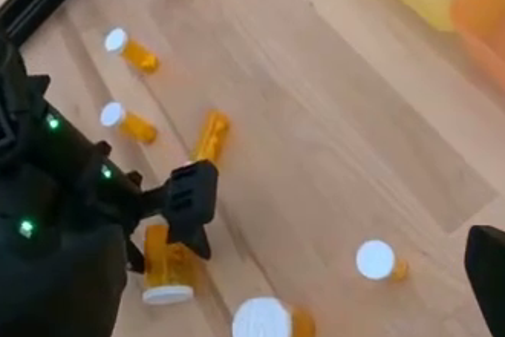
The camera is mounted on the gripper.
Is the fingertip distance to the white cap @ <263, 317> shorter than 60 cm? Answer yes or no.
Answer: Yes.
